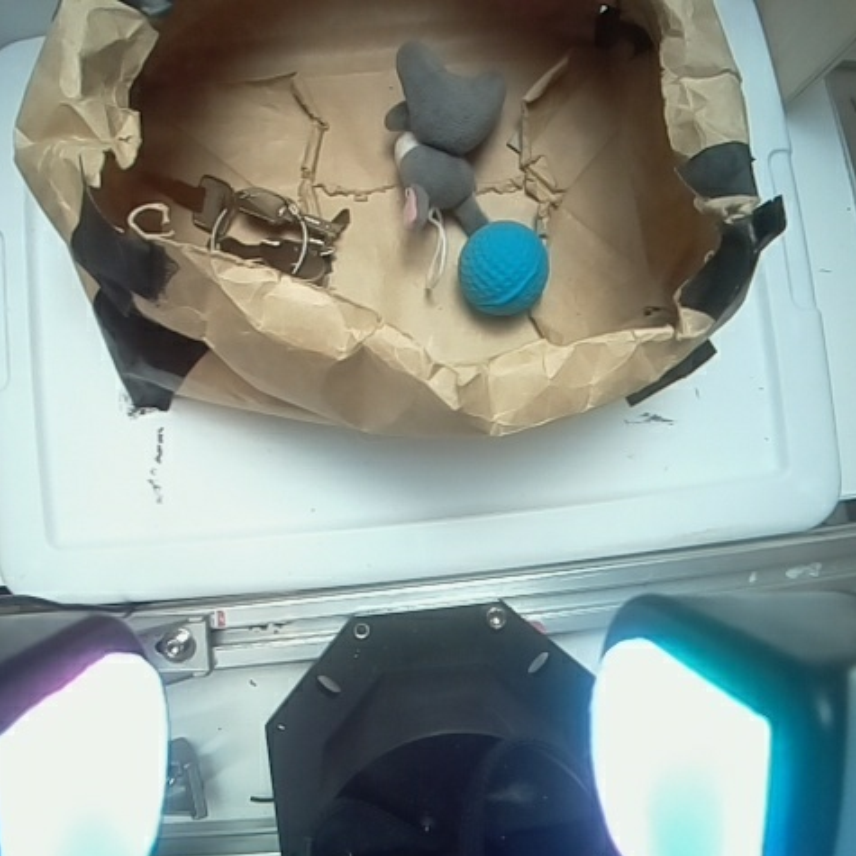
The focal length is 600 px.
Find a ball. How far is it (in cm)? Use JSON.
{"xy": [505, 271], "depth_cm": 25.9}
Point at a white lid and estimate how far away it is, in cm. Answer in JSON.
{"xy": [406, 487], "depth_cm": 28.8}
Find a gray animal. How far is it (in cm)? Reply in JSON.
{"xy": [444, 127], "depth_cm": 25.7}
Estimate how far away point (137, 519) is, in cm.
29.1
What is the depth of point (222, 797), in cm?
28.8
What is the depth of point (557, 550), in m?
0.29
